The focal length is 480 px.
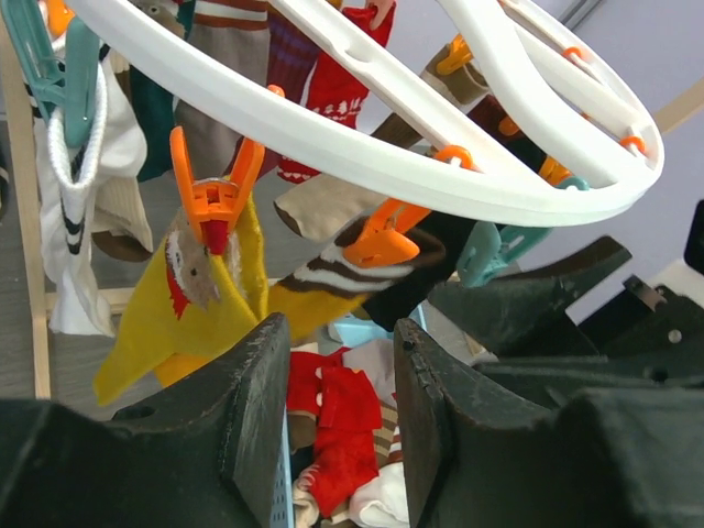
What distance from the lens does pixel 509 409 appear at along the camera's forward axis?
0.244 ft

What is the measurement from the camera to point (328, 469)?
1.609 feet

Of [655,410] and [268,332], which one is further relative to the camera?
[268,332]

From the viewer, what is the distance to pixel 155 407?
0.08 m

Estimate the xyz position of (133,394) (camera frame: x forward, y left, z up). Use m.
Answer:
(0.503, 0.234, -0.140)

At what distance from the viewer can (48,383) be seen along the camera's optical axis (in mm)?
457

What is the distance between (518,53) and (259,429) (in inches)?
6.68

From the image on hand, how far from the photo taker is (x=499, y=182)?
15.4cm

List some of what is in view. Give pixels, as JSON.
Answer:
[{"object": "orange clip", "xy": [212, 198]}, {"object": "mustard sock", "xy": [178, 319]}]

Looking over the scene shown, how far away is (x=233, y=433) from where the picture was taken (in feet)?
0.25

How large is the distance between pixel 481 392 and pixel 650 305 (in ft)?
0.71

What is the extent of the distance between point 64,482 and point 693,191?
85.3cm

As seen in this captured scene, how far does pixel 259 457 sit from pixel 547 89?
167 mm

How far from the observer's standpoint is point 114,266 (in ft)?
1.84

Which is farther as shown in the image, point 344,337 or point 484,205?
point 344,337

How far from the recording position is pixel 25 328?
19.20 inches

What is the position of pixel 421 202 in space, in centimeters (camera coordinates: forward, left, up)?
(15.1, -2.2, 1.9)

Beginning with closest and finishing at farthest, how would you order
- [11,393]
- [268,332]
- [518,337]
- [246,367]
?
[246,367] → [268,332] → [518,337] → [11,393]
